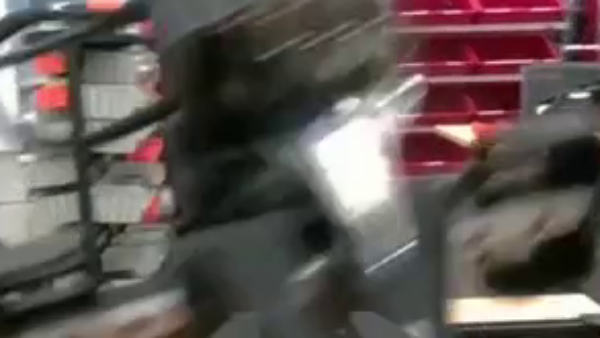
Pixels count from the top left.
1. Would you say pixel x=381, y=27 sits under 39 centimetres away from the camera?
yes
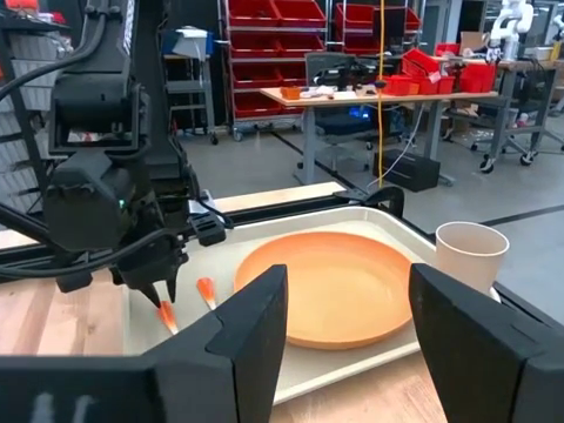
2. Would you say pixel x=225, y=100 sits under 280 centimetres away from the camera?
no
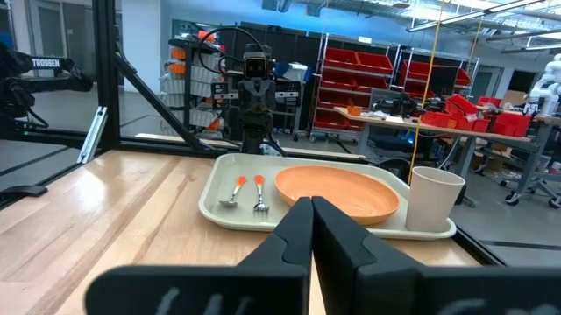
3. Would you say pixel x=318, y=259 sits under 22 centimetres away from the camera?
yes
